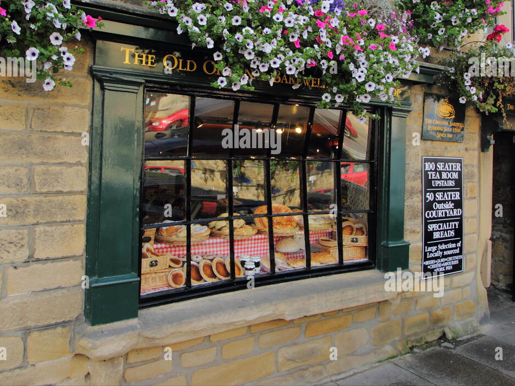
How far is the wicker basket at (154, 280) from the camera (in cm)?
327.1
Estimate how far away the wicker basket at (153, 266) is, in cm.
327.3
